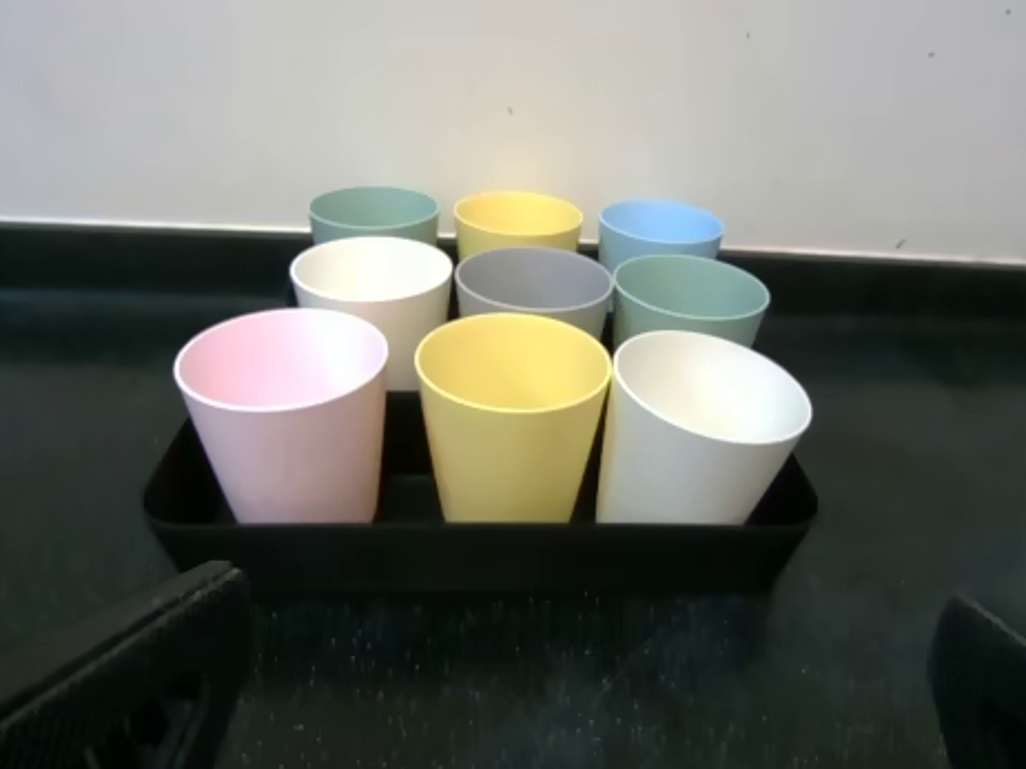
the pink cup width across (centimeters): 7
the pink cup z-depth (centimeters): 24
depth reading for the tray (centimeters): 27
